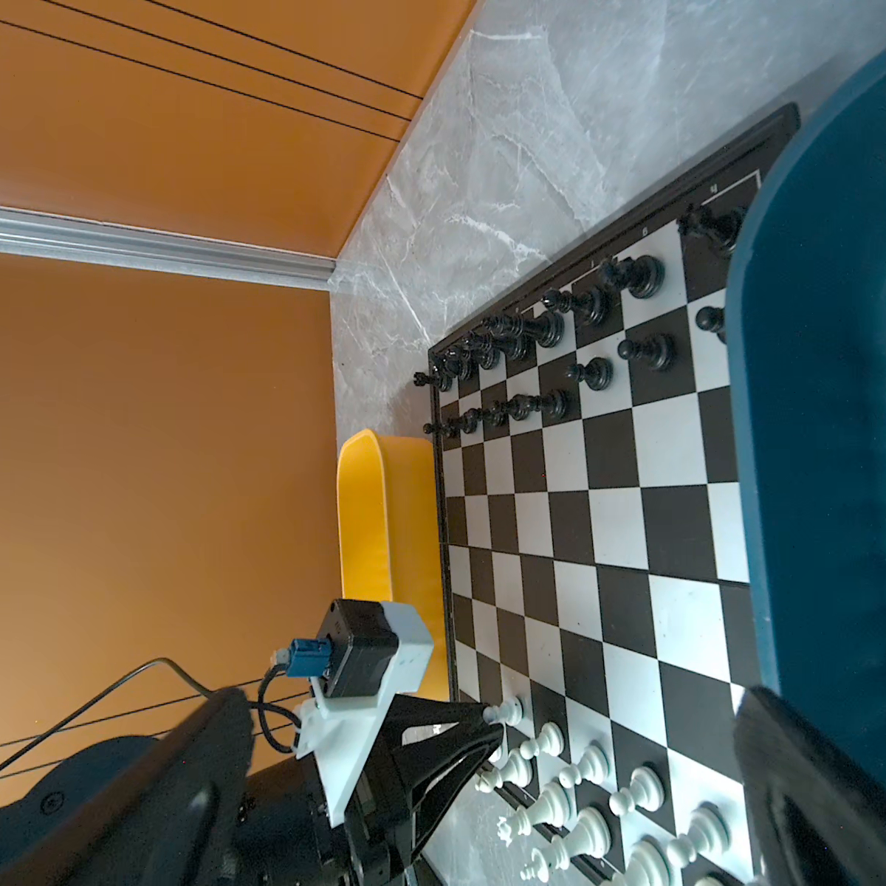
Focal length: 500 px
The horizontal and vertical correction to target the white pawn near <588, 841> is 5.1 cm to the right and 19.9 cm down.
The yellow tray near <390, 555> is located 32.2 cm from the end effector's fingertips.
To be level with the white pawn near <588, 841>, the gripper must still advance 7.4 cm.
